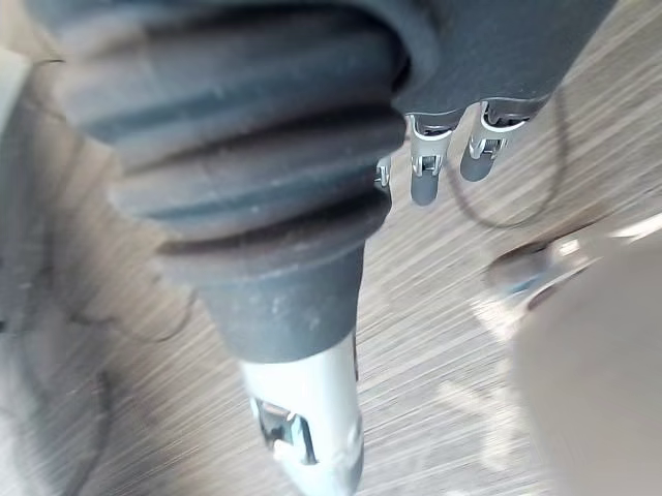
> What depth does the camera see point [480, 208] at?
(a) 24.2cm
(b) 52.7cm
(b)
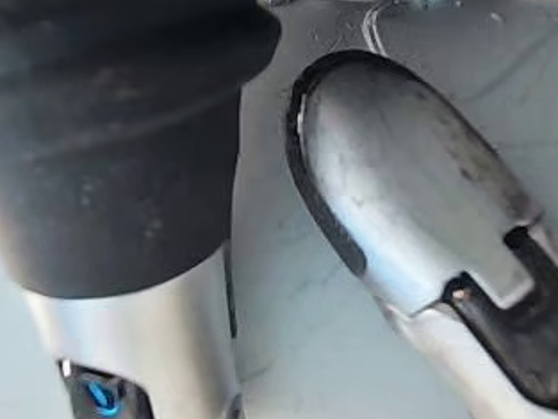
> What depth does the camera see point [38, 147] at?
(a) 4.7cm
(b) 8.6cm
(a)
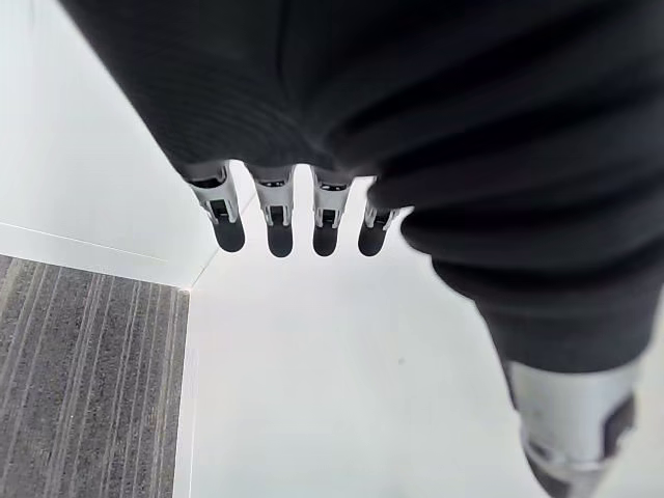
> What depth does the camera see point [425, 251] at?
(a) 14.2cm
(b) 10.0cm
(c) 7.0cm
(c)
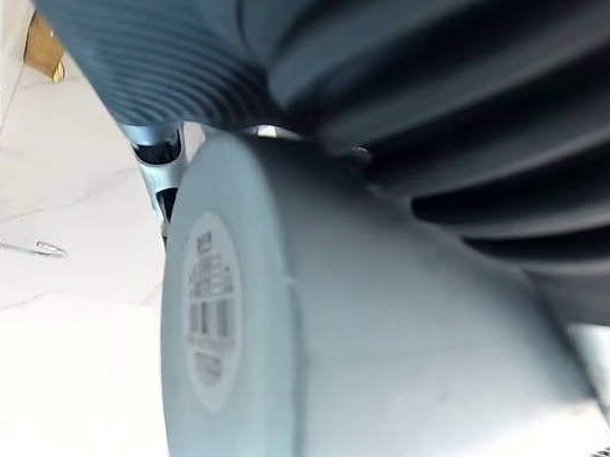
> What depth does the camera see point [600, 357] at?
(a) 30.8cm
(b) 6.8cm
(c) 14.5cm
(b)
